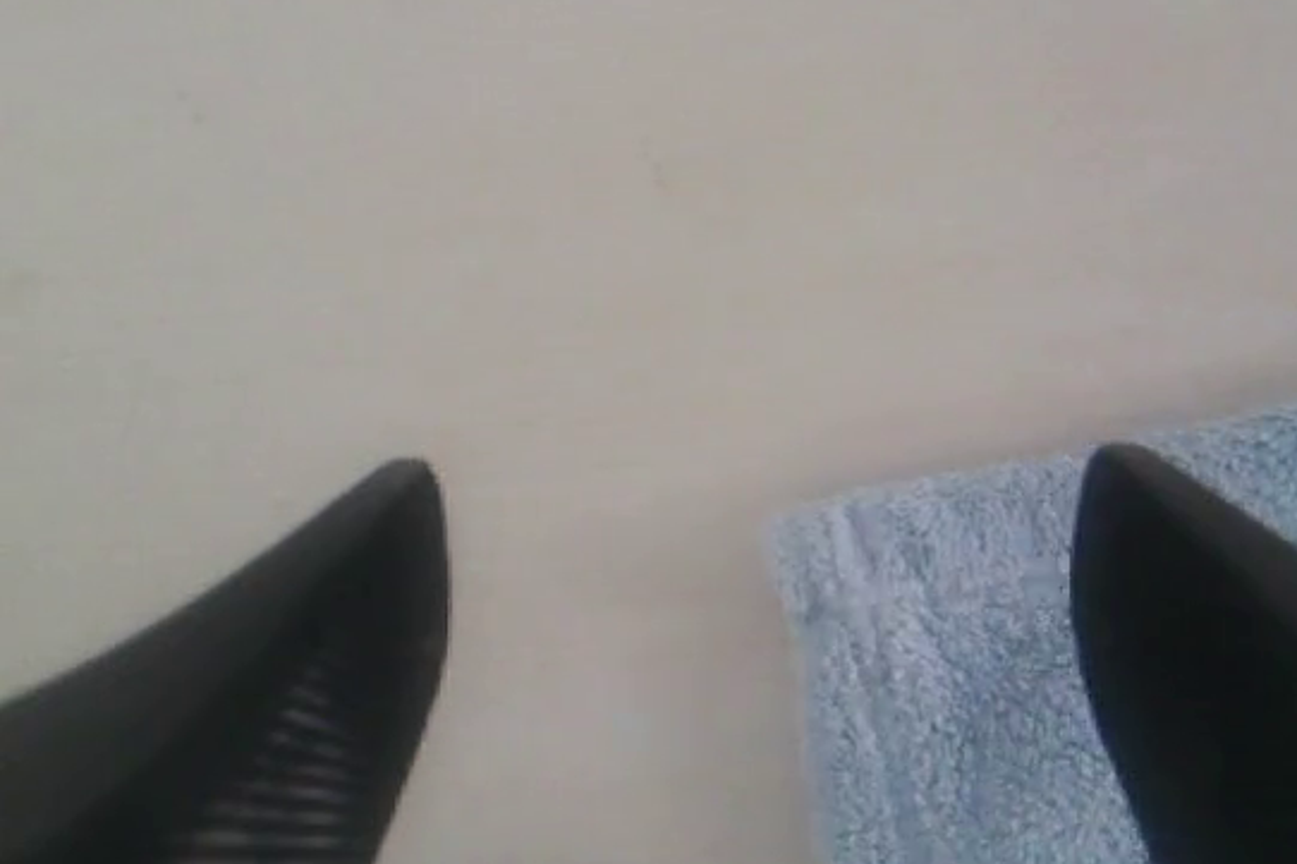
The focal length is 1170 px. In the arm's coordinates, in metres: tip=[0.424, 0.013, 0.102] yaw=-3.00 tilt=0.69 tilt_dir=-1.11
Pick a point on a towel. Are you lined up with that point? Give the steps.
Towel: at (965, 783)
Going straight down, the gripper lands at: (928, 611)
Gap right in the picture: about 0.006 m
Gap up in the picture: about -0.031 m
Picture right, in the arm's axes = (cos(yaw), sin(yaw)) = (cos(-3.00), sin(-3.00)) = (-0.990, -0.141)
Picture up, in the arm's axes = (-sin(yaw), cos(yaw)) = (0.141, -0.990)
Move = gap right * picture right + gap up * picture up = 0.006 * (-0.990, -0.141) + (-0.031) * (0.141, -0.990) = (-0.010, 0.030) m
Goal = tip + move = (0.424, 0.013) + (-0.010, 0.030) = (0.414, 0.043) m
Distance to move = sqrt((-0.010)^2 + 0.030^2) = 0.032 m
Lined up (within 0.02 m)? 0.032 >= 0.02, so no
